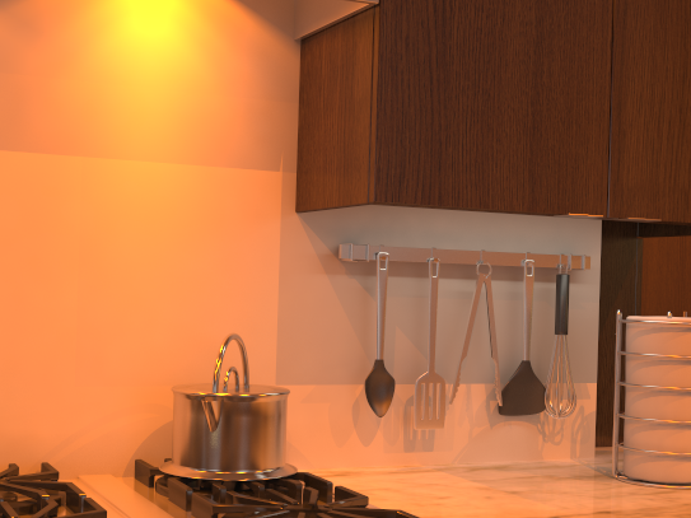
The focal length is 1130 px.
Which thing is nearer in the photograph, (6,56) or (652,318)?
(6,56)

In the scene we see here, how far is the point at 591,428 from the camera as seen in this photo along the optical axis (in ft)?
7.47

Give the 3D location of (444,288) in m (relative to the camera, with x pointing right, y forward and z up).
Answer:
(0.19, 2.13, -0.06)

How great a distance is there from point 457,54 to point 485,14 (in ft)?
0.28

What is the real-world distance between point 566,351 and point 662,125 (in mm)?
478

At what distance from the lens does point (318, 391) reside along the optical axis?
79.5 inches

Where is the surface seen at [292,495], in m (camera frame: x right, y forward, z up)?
(-0.08, 1.69, -0.36)

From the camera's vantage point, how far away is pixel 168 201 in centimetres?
190

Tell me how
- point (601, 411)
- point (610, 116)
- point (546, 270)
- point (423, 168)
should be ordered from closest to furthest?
point (423, 168)
point (610, 116)
point (546, 270)
point (601, 411)

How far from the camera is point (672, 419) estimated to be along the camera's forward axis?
6.40ft

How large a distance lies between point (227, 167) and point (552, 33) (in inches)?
23.2

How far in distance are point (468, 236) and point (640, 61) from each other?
449 millimetres

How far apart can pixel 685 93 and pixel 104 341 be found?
42.8 inches

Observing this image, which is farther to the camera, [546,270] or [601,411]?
[601,411]

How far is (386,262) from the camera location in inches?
79.8

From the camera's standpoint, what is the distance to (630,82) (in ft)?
6.37

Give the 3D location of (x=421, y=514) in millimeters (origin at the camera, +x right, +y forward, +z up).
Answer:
(111, 1639, -372)

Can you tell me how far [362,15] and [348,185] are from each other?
0.27m

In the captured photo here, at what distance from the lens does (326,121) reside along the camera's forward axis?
74.7 inches

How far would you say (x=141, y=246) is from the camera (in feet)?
6.18

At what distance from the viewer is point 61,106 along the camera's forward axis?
71.9 inches

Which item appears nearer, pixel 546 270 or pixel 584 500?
pixel 584 500

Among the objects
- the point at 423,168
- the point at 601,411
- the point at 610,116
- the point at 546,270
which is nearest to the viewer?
the point at 423,168
